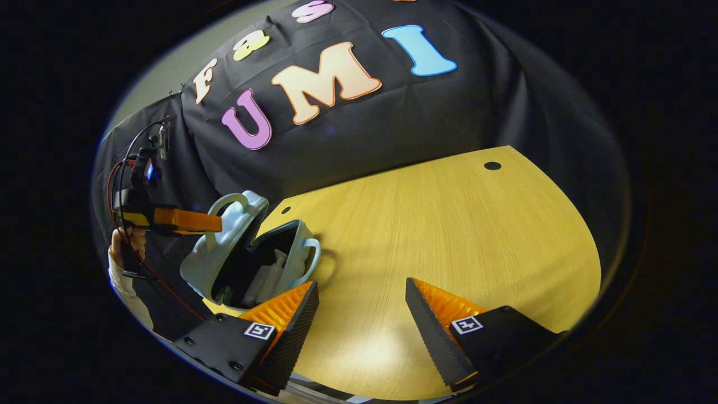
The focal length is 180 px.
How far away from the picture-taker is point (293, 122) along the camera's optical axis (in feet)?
2.160

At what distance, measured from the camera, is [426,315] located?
8.8 cm

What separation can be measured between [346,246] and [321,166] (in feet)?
1.587

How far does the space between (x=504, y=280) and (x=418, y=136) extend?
61.7cm

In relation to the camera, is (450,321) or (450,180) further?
(450,180)

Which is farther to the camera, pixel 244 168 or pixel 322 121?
pixel 244 168

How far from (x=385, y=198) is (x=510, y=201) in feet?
1.243

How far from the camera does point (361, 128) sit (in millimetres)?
646

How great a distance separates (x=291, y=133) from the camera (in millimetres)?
697

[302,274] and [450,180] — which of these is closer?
[302,274]

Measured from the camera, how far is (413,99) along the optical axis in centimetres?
53.2

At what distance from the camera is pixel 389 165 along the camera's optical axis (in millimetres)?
734

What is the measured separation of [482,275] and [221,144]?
4.247ft

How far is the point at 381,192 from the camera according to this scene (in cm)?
62.1

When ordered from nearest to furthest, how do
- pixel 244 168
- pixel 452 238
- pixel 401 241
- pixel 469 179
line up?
pixel 452 238
pixel 401 241
pixel 469 179
pixel 244 168

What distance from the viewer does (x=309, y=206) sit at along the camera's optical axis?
779 millimetres

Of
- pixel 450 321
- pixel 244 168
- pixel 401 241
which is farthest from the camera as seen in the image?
pixel 244 168

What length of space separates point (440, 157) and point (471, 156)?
13.2 cm

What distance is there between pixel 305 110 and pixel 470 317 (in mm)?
807

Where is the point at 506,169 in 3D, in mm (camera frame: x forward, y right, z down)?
(435, 480, -144)

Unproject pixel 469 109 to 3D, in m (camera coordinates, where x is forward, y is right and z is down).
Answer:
(0.503, 0.427, -0.433)

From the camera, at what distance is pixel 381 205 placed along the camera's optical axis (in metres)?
0.558

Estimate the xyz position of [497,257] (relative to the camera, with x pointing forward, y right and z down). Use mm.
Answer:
(242, 247, 99)
